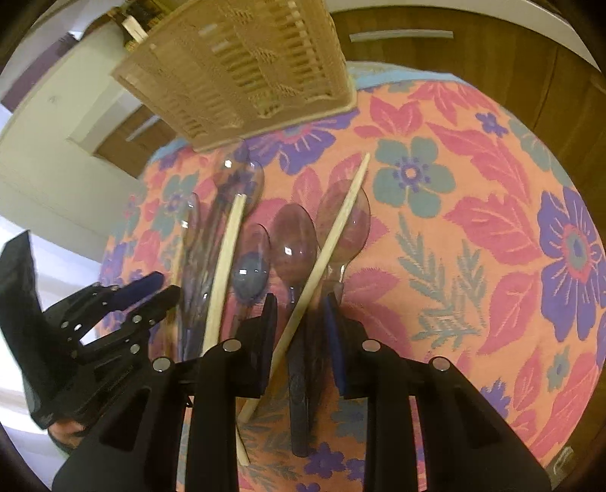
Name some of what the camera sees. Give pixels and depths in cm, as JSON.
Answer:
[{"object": "chopstick", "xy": [330, 235], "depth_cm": 14.0}, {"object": "spoon handle", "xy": [298, 379], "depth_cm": 12.8}]

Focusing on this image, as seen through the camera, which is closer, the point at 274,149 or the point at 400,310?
the point at 400,310

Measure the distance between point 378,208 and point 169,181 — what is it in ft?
0.776

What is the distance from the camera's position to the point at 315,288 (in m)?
0.137

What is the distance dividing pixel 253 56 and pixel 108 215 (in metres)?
0.588

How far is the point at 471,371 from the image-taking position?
94 mm

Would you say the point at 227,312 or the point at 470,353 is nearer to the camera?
the point at 470,353

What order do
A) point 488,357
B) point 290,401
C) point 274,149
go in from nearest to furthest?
point 488,357 → point 290,401 → point 274,149

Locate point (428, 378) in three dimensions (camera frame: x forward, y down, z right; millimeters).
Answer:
(59, 43, 41)

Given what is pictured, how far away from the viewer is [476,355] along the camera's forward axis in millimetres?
96

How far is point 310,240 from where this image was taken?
5.65 inches

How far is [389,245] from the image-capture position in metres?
0.135

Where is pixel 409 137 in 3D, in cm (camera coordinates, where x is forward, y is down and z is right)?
(15.1, -8.3, 8.2)

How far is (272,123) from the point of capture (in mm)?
195

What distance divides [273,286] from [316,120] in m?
0.147

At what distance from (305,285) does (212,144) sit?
188mm

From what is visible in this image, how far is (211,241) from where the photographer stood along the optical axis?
0.597ft

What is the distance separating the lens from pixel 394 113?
0.162 m
